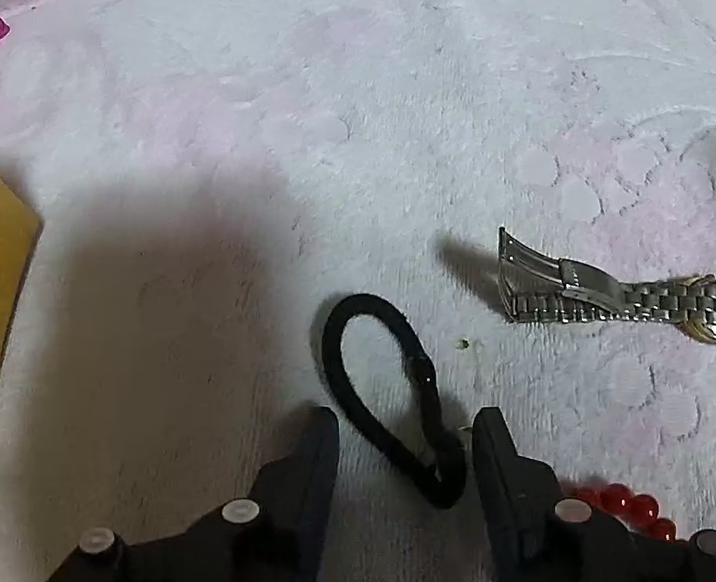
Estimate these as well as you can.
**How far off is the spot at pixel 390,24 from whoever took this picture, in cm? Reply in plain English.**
Along the camera's viewing axis, the spot at pixel 390,24 is 20.6 centimeters out.

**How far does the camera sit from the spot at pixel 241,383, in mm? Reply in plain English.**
The distance from the camera to the spot at pixel 241,383 is 127 millimeters.

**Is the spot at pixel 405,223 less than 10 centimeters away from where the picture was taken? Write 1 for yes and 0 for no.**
0

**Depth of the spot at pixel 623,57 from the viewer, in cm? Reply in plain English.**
The camera is separated from the spot at pixel 623,57 by 20.1 centimeters.

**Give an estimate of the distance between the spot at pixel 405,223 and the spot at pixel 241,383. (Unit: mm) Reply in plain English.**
The spot at pixel 405,223 and the spot at pixel 241,383 sit about 70 millimeters from each other.

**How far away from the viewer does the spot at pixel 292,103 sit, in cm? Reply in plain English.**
The spot at pixel 292,103 has a depth from the camera of 17.7 centimeters.

